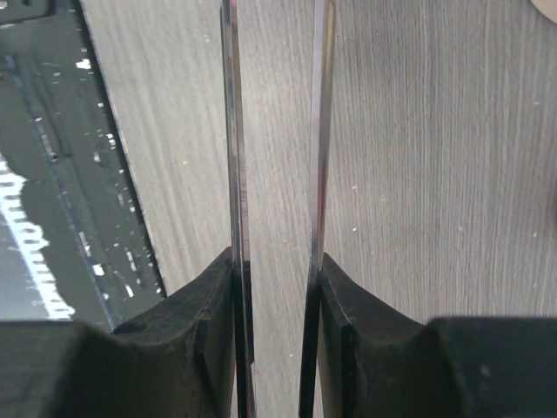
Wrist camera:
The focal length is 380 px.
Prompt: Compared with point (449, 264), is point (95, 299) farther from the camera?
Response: Yes.

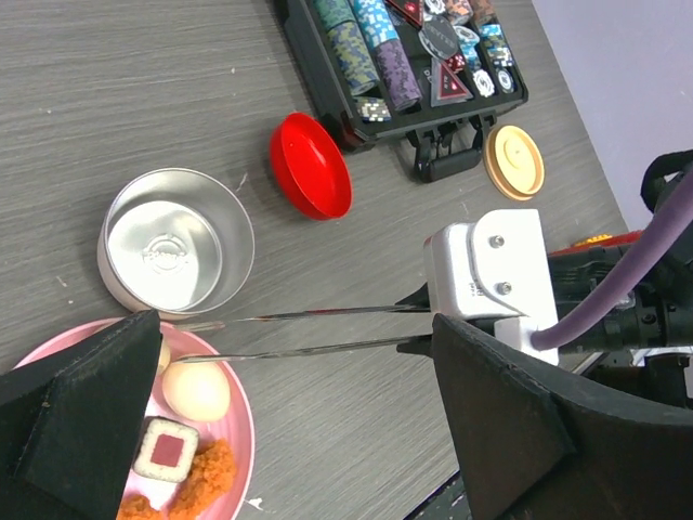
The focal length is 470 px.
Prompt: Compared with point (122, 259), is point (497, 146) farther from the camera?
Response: Yes.

